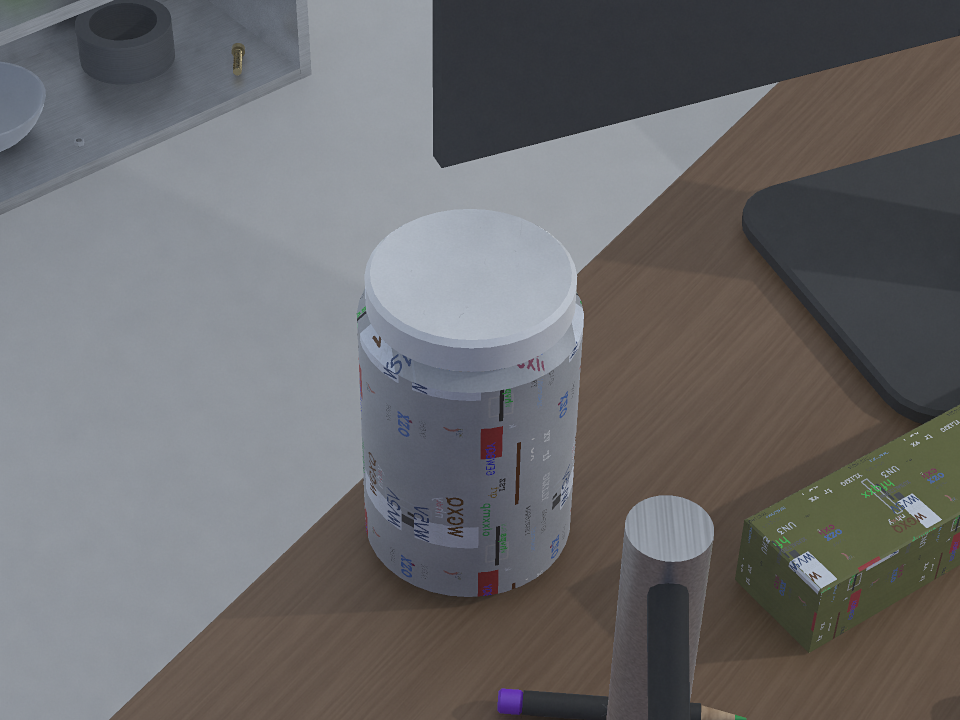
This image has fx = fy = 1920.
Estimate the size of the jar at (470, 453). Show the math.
True span ≈ 15.0 cm
Endpoints: (470, 209), (470, 596)
Span in the image = 596 - 209 = 387 px
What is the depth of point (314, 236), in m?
1.981
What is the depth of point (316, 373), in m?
1.831
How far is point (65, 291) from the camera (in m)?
1.913
